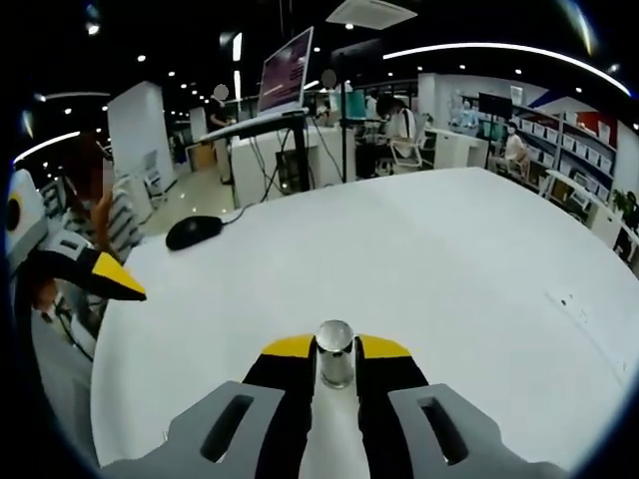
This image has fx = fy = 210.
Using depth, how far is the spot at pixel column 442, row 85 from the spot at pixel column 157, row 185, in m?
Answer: They're about 6.629 m apart.
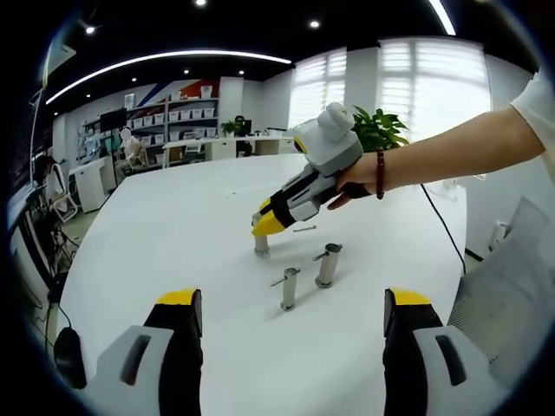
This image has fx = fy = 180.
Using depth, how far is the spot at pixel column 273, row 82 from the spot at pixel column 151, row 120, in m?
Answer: They're about 3.620 m apart.
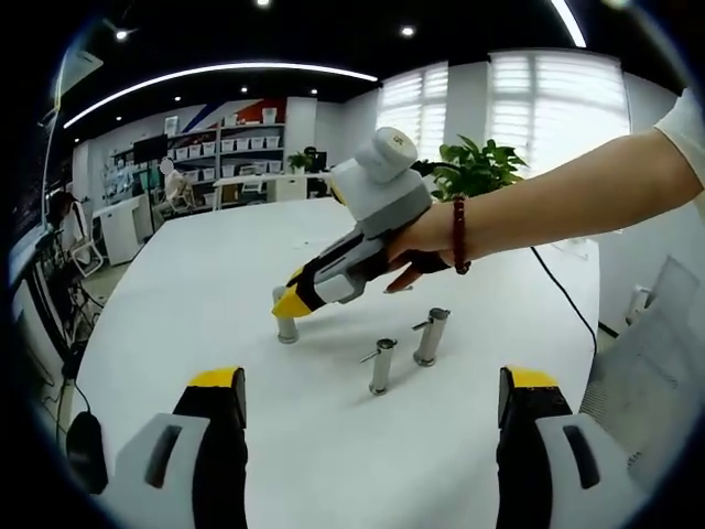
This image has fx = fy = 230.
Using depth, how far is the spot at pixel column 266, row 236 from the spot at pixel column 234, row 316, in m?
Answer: They're about 0.344 m apart.
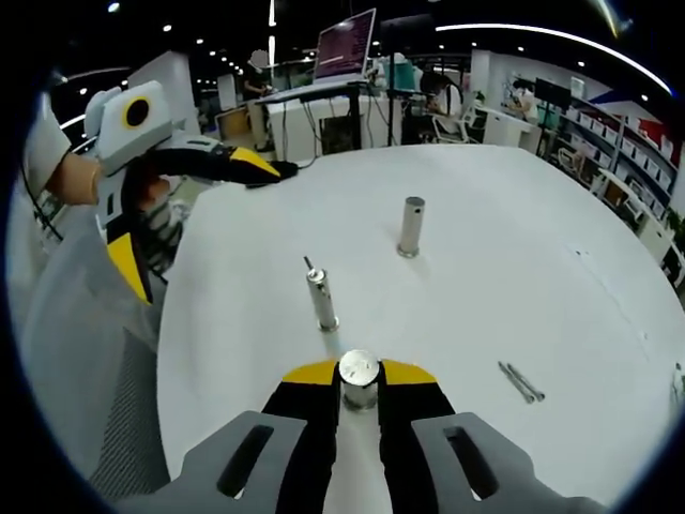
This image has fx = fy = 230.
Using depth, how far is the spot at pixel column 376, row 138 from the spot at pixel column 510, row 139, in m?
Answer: They're about 2.148 m apart.
